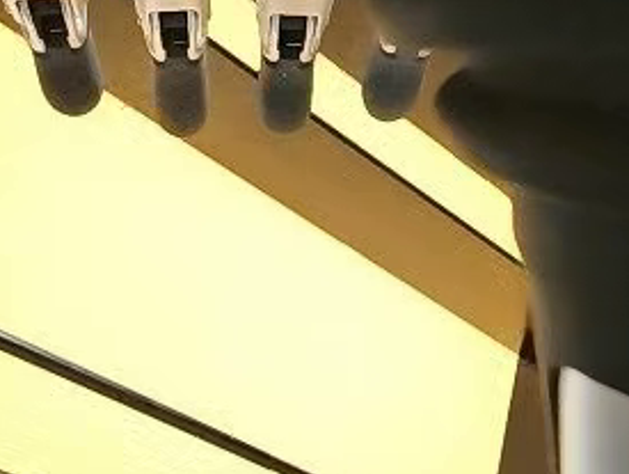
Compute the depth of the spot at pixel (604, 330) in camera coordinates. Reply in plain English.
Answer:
6.6 centimeters.
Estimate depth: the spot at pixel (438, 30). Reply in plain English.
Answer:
About 6.3 centimeters.
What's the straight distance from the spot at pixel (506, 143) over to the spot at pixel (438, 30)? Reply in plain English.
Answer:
Best guess: 1.1 centimeters.
